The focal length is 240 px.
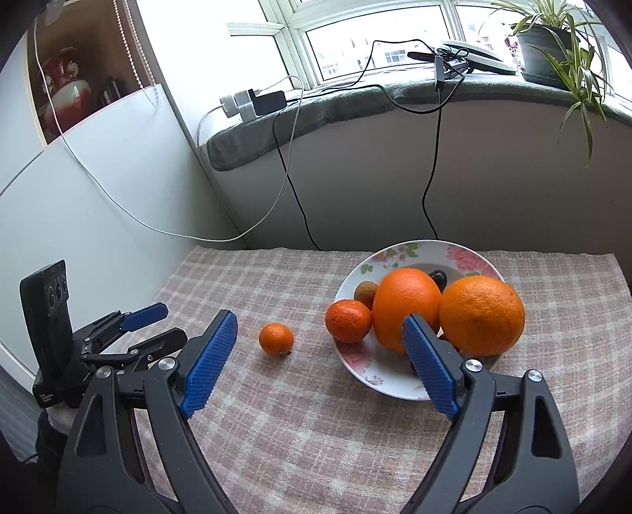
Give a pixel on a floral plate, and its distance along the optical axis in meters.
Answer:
(466, 253), 0.231 meters

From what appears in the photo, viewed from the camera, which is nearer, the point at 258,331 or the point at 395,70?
the point at 258,331

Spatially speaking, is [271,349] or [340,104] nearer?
[271,349]

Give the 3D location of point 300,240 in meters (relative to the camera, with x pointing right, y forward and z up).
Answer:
(-0.041, 0.562, 0.021)

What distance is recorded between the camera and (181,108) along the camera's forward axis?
0.441 metres

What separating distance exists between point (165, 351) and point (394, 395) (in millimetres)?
182

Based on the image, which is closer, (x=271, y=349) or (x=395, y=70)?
(x=271, y=349)

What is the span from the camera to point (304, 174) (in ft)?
1.418

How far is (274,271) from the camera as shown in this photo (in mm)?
363

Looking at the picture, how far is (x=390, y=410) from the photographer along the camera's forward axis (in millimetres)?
172

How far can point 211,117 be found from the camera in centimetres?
51.5

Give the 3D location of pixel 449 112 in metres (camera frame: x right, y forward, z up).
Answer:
(0.188, 0.269, 0.195)

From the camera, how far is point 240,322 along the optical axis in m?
0.308

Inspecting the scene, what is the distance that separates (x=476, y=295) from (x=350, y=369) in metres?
0.115

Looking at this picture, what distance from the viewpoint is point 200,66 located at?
451 millimetres

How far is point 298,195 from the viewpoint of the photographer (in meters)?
0.468

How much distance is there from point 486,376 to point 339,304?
0.149 meters

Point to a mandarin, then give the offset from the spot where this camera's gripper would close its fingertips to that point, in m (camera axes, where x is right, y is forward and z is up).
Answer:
(348, 320), offset (0.024, 0.061, -0.021)

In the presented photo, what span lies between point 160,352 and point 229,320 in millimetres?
104
